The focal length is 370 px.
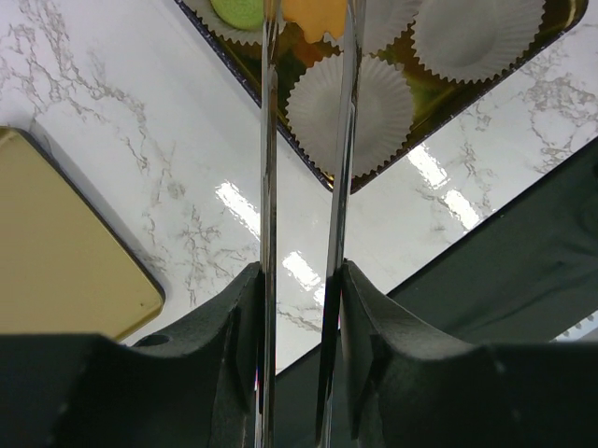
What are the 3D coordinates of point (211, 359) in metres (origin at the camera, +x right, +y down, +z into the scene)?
(-0.017, 0.024, 0.066)

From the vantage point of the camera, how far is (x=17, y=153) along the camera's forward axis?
10.31 inches

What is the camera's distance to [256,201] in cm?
27.3

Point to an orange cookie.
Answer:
(313, 17)

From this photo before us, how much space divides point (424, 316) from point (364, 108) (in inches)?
6.70

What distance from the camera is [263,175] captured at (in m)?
0.27

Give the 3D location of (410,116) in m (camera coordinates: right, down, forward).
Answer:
(0.064, -0.066, 0.221)

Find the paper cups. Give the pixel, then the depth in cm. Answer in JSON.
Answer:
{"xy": [383, 112], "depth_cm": 22.4}

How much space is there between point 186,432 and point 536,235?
0.29 meters

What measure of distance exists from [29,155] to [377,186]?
0.25 meters

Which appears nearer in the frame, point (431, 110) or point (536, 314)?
point (431, 110)

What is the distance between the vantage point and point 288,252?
28.3 centimetres

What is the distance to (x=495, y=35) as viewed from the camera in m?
0.21

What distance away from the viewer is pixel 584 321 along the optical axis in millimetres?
289

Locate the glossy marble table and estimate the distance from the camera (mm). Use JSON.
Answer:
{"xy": [112, 112], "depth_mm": 259}

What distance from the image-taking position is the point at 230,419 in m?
0.08

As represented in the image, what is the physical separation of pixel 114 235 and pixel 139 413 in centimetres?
25.9

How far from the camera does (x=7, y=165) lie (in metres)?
0.27

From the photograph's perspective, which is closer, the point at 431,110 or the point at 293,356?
the point at 431,110

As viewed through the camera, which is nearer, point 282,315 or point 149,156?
point 149,156
